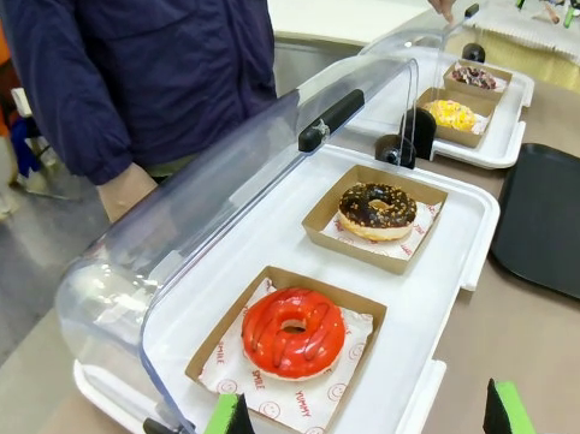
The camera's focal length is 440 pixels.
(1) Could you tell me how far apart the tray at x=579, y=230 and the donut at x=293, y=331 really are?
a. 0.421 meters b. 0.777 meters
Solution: a
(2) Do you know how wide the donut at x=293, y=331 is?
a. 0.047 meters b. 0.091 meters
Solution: b
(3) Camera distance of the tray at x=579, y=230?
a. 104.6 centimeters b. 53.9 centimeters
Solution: b
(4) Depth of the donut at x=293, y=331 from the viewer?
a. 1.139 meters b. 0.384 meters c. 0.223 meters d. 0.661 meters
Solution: b
